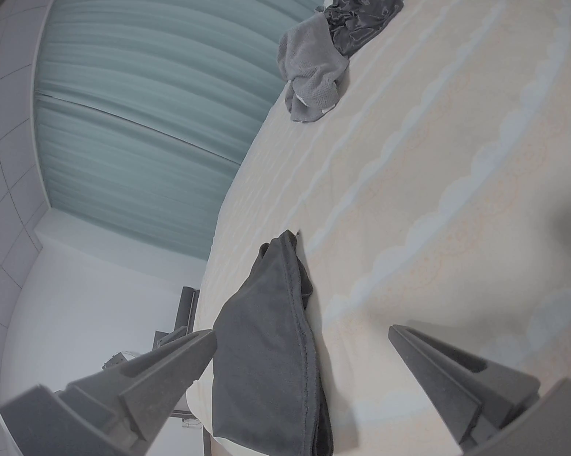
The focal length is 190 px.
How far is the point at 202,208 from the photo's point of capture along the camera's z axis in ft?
6.259

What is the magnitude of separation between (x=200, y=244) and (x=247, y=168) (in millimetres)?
1800

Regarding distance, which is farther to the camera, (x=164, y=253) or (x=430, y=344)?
(x=164, y=253)

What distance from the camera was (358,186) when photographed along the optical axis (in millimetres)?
159

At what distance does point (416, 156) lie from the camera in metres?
0.112

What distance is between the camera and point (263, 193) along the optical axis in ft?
1.422

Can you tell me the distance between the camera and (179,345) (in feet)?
0.221

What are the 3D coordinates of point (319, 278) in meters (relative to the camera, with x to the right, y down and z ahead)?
(0.030, 0.045, 0.166)

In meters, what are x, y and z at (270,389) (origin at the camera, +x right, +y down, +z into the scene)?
(-0.017, 0.158, 0.150)

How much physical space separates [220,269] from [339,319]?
1.819ft

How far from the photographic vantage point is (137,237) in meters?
2.179

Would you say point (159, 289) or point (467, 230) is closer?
point (467, 230)

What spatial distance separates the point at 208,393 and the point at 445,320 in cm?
56.5

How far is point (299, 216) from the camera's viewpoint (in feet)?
0.780

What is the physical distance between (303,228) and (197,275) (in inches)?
101.79

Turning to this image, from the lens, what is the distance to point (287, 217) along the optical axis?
26.9cm

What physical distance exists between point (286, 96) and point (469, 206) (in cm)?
44.9

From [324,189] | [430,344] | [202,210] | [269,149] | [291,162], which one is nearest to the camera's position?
[430,344]

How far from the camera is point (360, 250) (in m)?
0.135

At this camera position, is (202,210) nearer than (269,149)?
No

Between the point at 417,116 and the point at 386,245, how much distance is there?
108 mm

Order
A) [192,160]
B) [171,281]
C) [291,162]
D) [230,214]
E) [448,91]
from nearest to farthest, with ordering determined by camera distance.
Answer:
1. [448,91]
2. [291,162]
3. [230,214]
4. [192,160]
5. [171,281]

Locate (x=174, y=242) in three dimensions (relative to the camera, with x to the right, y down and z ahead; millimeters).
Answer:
(-1446, 182, 2285)
